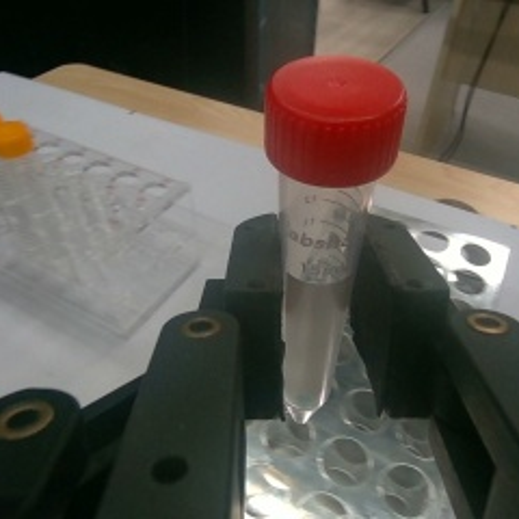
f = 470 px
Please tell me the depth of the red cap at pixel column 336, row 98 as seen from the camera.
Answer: 5.7 centimetres from the camera.
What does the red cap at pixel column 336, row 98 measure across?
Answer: 1.7 centimetres
